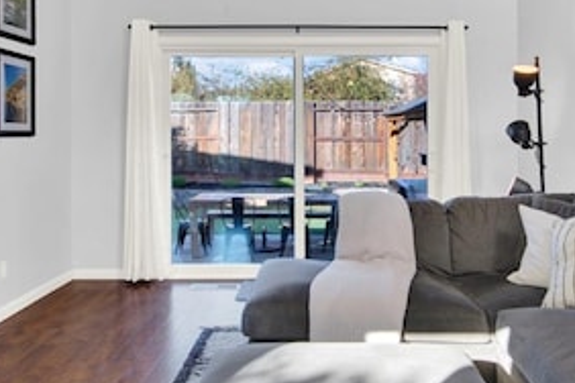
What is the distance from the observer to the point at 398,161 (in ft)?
17.7

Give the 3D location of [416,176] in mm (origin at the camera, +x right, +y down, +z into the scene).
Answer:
(1071, -137, 5368)

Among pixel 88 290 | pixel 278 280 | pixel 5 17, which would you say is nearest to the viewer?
pixel 278 280

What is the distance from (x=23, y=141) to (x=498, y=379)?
11.0 ft

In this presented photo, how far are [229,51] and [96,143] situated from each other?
1.30 meters

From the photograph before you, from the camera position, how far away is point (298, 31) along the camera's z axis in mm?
5176

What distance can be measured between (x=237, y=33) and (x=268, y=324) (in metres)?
2.90

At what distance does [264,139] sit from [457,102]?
5.20ft

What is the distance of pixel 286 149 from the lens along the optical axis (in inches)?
211

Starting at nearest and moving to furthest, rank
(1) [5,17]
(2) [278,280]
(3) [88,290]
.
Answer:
(2) [278,280] < (1) [5,17] < (3) [88,290]

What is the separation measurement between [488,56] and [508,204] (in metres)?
1.95

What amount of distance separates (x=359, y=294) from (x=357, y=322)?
0.13 meters

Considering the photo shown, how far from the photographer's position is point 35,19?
4.59 meters

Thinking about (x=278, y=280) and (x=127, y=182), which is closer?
(x=278, y=280)

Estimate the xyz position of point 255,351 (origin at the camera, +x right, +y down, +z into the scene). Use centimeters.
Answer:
(-10, 53, 225)

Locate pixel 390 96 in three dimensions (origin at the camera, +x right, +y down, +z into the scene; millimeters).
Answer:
(849, -788, 5303)

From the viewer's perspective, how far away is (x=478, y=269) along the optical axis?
3.56 m

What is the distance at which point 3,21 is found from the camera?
13.6ft

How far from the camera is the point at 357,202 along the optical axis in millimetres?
3649

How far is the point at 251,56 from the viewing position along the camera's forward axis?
17.4 ft

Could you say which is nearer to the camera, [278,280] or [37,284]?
[278,280]

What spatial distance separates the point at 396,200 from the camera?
3.66 m

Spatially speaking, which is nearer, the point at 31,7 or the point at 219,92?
the point at 31,7
